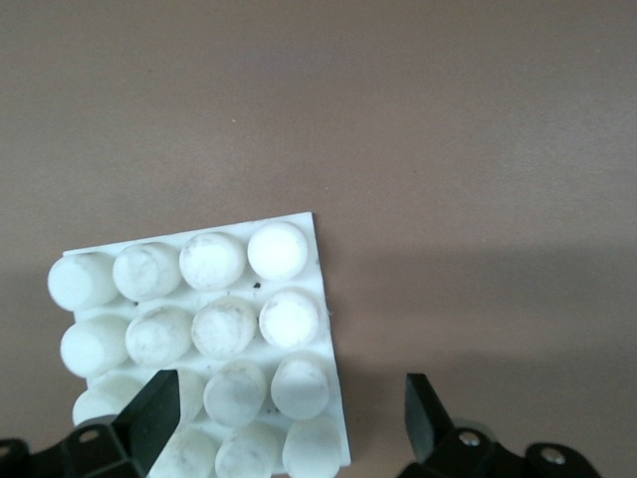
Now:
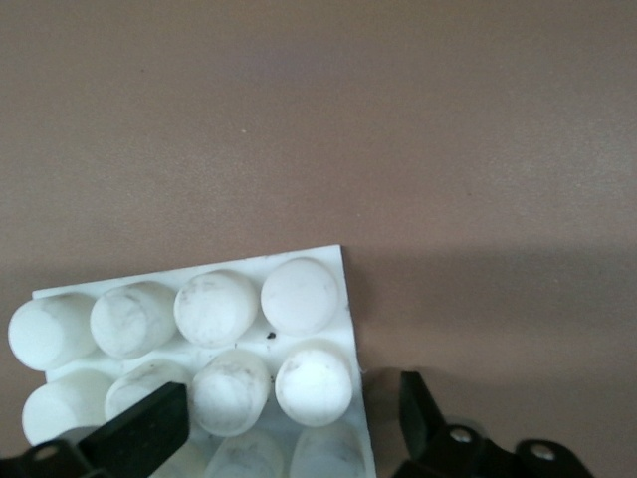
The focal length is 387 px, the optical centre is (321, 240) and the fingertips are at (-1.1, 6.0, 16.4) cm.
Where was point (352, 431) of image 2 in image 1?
[321, 358]
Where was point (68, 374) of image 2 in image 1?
[94, 316]
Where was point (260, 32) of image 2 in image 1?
[246, 38]
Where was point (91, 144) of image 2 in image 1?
[108, 132]
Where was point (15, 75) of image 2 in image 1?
[43, 73]
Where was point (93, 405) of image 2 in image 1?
[116, 339]
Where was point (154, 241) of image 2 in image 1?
[161, 211]
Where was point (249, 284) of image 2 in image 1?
[238, 243]
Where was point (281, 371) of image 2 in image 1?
[264, 309]
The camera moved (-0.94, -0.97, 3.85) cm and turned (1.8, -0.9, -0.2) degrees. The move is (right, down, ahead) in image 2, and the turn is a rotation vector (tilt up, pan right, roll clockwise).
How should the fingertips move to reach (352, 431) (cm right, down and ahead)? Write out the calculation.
In image 1: (321, 358)
Lens distortion: small
Corrected for the turn = (321, 358) rotated by (-1.8, 0.9, 0.2) degrees = (327, 371)
Shift in y = 371 - 431 = -60 px
Pixels from centre = 371 - 240 = 131 px
Depth = (focal length * move down - pixels from centre * move ahead) / shift = (387 * (-0.97) - 131 * 3.85) / (-60) = (-375.39 - 504.35) / (-60) = -879.74 / (-60) = 14.7 cm
Right of the camera = (x - centre x) * depth / focal length = (352 - 321) * 14.7 / 387 = 1.2 cm
Down from the camera = (y - centre y) * depth / focal length = (431 - 240) * 14.7 / 387 = 7.3 cm
Offset = (right, down, depth) - fingertips = (1.2, 7.3, 14.7) - (-1.1, 6.0, 16.4) = (2.3, 1.3, -1.7) cm
Would closing now pinch that exact spot? maybe
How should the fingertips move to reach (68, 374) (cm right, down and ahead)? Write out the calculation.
In image 1: (94, 316)
Lens distortion: small
Corrected for the turn = (94, 316) rotated by (-1.8, 0.9, 0.2) degrees = (100, 327)
Shift in y = 327 - 374 = -47 px
Pixels from centre = 327 - 240 = 87 px
Depth = (focal length * move down - pixels from centre * move ahead) / shift = (387 * (-0.97) - 87 * 3.85) / (-47) = (-375.39 - 334.95) / (-47) = -710.34 / (-47) = 15.1 cm
Right of the camera = (x - centre x) * depth / focal length = (68 - 321) * 15.1 / 387 = -9.9 cm
Down from the camera = (y - centre y) * depth / focal length = (374 - 240) * 15.1 / 387 = 5.2 cm
Offset = (right, down, depth) - fingertips = (-9.9, 5.2, 15.1) - (-1.1, 6.0, 16.4) = (-8.8, -0.8, -1.3) cm
Would closing now pinch that exact spot? no
